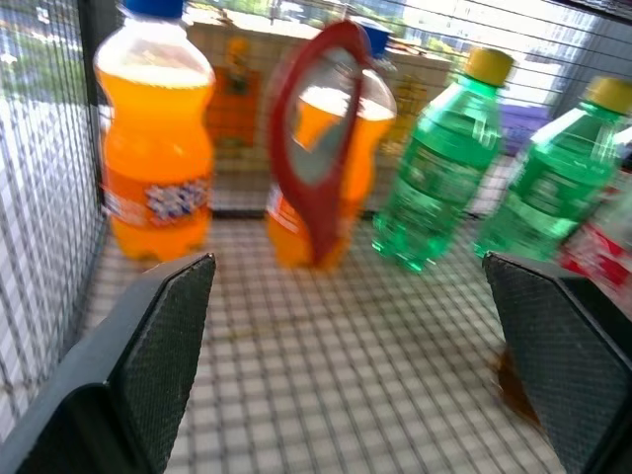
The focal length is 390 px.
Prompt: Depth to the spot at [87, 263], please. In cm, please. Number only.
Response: 24.1

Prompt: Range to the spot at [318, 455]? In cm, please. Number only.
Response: 17.6

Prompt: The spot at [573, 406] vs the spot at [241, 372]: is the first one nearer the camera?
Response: yes

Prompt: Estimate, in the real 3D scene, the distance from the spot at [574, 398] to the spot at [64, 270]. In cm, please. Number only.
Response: 24.5

